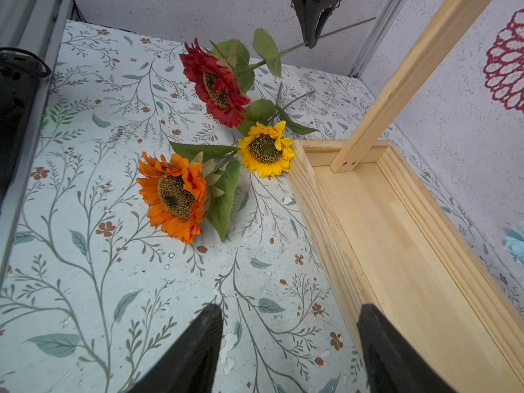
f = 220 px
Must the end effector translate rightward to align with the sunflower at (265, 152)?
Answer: Nope
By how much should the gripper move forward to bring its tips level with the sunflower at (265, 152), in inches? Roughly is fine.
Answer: About 10 inches along the axis.
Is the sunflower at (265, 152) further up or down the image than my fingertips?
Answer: In the image, the sunflower at (265, 152) appears further up.
